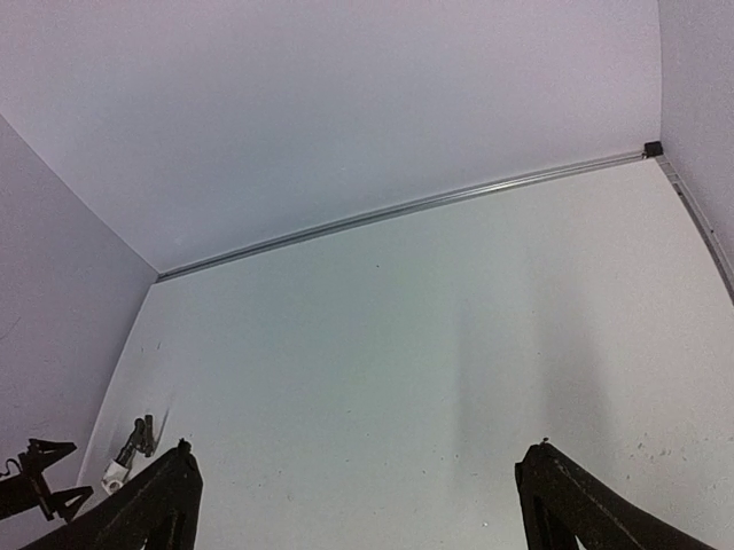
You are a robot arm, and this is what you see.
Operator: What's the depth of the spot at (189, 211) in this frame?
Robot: approx. 0.769 m
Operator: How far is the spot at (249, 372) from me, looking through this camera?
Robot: approx. 0.586 m
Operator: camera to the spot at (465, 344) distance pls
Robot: approx. 0.458 m
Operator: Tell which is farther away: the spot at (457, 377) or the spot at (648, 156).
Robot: the spot at (648, 156)
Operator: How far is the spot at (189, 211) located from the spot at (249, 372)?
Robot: approx. 0.386 m
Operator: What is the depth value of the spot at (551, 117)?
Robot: approx. 0.515 m
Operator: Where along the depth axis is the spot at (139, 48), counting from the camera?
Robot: approx. 0.489 m
